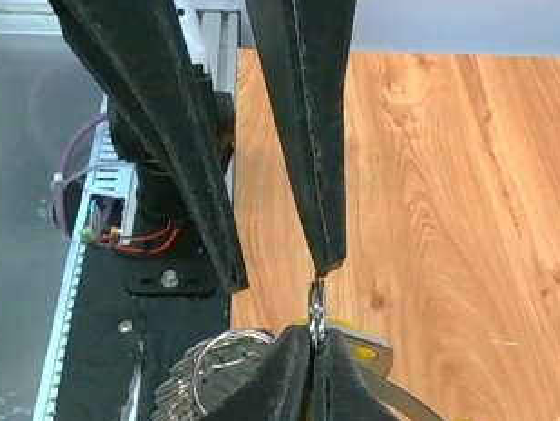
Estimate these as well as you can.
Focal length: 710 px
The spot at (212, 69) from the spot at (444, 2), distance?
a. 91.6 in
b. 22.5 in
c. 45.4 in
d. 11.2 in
d
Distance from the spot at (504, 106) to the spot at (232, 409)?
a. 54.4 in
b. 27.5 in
b
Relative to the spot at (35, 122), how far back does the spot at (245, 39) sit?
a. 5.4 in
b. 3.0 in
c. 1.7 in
a
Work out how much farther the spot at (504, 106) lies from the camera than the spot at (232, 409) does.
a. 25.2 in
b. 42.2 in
a
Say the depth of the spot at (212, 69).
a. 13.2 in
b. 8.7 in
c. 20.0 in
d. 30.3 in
d
